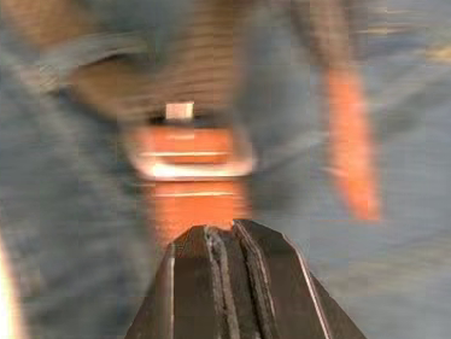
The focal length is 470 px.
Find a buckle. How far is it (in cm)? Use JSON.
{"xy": [185, 146], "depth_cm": 11.9}
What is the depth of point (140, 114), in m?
0.14
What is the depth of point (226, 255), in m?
0.07
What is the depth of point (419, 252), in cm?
13.8
